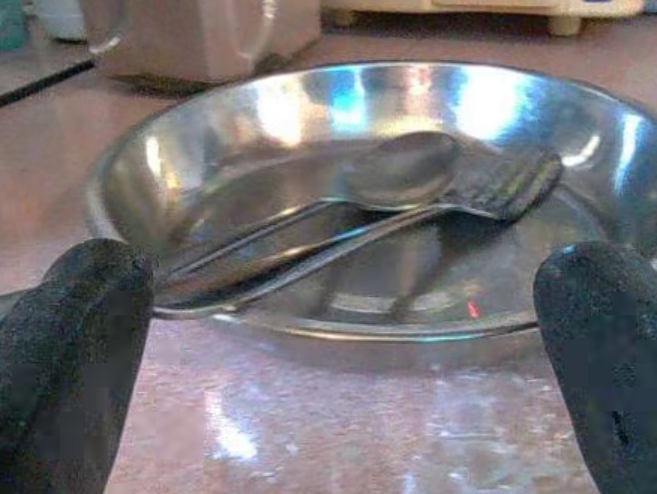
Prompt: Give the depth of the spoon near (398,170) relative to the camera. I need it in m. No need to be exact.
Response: ~0.23 m.

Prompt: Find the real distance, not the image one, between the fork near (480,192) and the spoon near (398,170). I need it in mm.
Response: ~32 mm.

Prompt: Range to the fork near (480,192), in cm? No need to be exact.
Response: ~22 cm.

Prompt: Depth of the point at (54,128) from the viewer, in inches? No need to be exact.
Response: ~12 in.

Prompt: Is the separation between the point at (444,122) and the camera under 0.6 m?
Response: Yes.

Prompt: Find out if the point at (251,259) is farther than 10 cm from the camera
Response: Yes.

